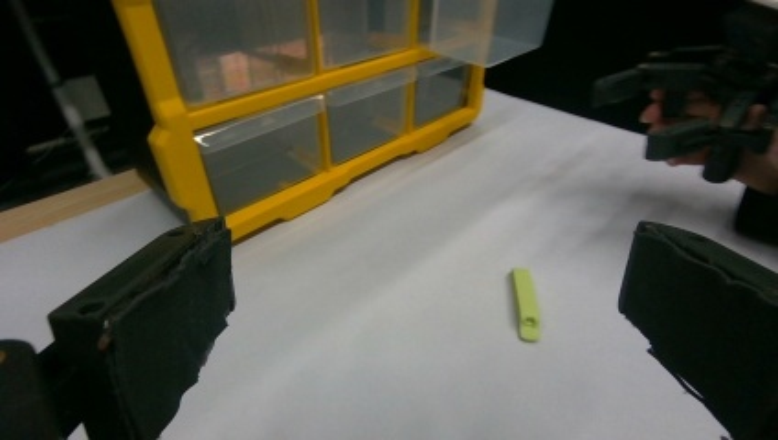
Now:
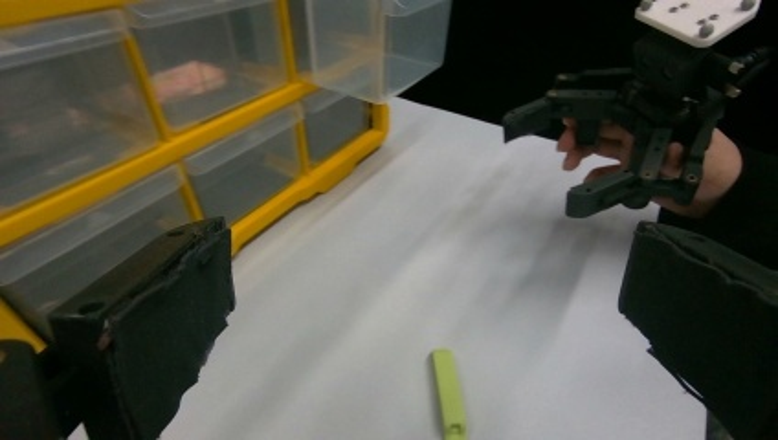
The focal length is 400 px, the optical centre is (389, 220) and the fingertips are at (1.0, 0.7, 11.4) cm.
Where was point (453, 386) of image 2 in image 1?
[529, 292]
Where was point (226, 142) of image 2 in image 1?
[358, 85]
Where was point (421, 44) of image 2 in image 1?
[526, 20]
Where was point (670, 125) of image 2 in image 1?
[754, 88]
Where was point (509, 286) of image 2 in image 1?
[583, 235]
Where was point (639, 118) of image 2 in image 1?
[725, 85]
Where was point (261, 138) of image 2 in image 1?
[383, 88]
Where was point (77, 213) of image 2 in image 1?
[256, 114]
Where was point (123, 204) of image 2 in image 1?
[284, 115]
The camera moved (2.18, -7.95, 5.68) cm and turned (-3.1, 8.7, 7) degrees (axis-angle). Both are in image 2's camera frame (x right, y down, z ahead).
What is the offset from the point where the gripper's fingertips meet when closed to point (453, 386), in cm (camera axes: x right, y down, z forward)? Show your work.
In image 1: (529, 292)
Lens distortion: small
With the camera's turn undone = (529, 292) rotated by (3.1, -8.7, -7) degrees = (469, 254)
Parallax in y = 254 − 386 = -132 px
Pixels from centre = 254 − 220 = 34 px
Depth = (focal length × move down − pixels from centre × move ahead) / parallax = (400 × (-7.95) − 34 × 5.68) / (-132) = (-3180 − 193.12) / (-132) = -3373.12 / (-132) = 25.6 cm
Right of the camera = (x − centre x) × depth / focal length = (453 − 389) × 25.6 / 400 = 4.1 cm
Down from the camera = (y − centre y) × depth / focal length = (386 − 220) × 25.6 / 400 = 10.6 cm
Offset = (right, down, depth) − fingertips = (4.1, 10.6, 25.6) − (1.0, 0.7, 11.4) = (3.1, 9.9, 14.2) cm
Between the fingers? no
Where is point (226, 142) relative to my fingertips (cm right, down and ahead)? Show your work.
In image 1: (358, 85)
Lens distortion: small
With the camera's turn undone = (358, 85) rotated by (3.1, -8.7, -7) degrees = (276, 65)
Parallax in y = 65 − 142 = -77 px
Pixels from centre = 65 − 220 = -155 px
Depth = (focal length × move down − pixels from centre × move ahead) / parallax = (400 × (-7.95) − (-155) × 5.68) / (-77) = (-3180 − (-880.4)) / (-77) = -2299.6 / (-77) = 29.9 cm
Right of the camera = (x − centre x) × depth / focal length = (226 − 389) × 29.9 / 400 = -12.2 cm
Down from the camera = (y − centre y) × depth / focal length = (142 − 220) × 29.9 / 400 = -5.8 cm
Offset = (right, down, depth) − fingertips = (-12.2, -5.8, 29.9) − (1.0, 0.7, 11.4) = (-13.2, -6.5, 18.5) cm
Between the fingers? no
